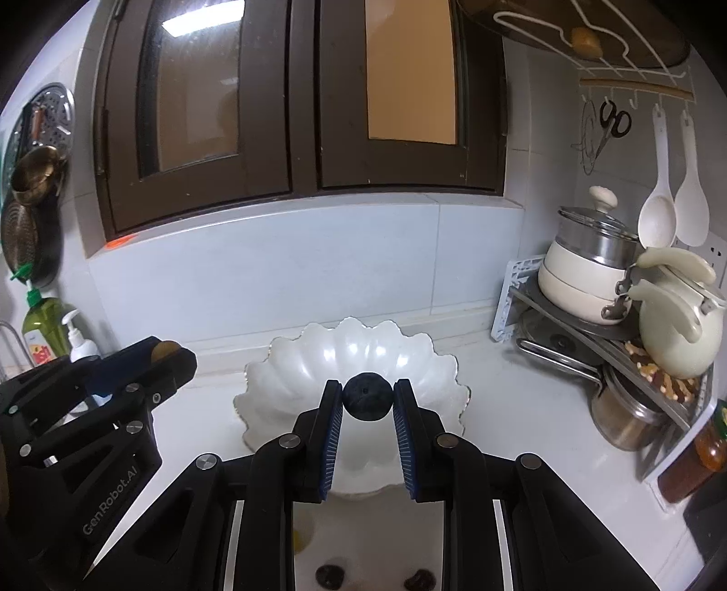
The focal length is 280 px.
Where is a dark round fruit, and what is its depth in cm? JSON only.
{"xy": [367, 393], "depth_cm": 11.6}
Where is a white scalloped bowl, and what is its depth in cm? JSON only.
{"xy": [286, 384], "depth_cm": 38.7}
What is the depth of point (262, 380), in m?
0.359
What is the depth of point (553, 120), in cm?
34.6
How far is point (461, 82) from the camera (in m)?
0.359
